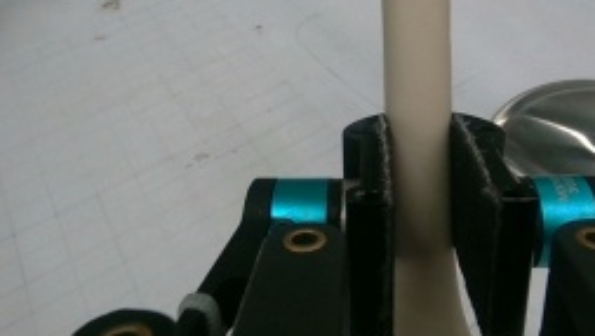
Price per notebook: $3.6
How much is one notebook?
$3.6
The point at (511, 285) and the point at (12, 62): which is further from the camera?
the point at (12, 62)
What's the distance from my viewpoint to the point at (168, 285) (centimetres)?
27.6 centimetres
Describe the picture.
A black gripper with teal parts holds a pale, rod-shaped object above a marked white surface, with a shiny round metal object at the right.
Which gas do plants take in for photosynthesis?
Carbon dioxide
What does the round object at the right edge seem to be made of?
It seems to be made of shiny metal.
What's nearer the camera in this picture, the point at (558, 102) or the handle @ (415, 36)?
the handle @ (415, 36)
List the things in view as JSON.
["black gripper", "pale rod-shaped object", "shiny metal round object", "white surface with faint grid lines"]
